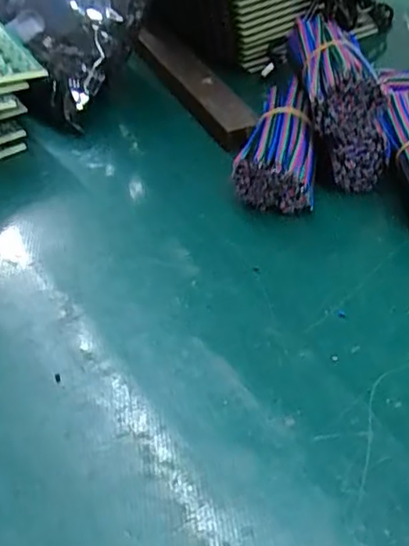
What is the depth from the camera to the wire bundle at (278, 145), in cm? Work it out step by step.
Edges: (291, 76), (285, 215)
Real span across the line of sight ≈ 8.6 cm
Apparent span = √((291 − 285)² + (215 − 76)²) = 139 px
Focal length ≈ 620 px
Distance = focal length × real span / apparent span = 620 × 8.6 / 139 = 38.4 cm
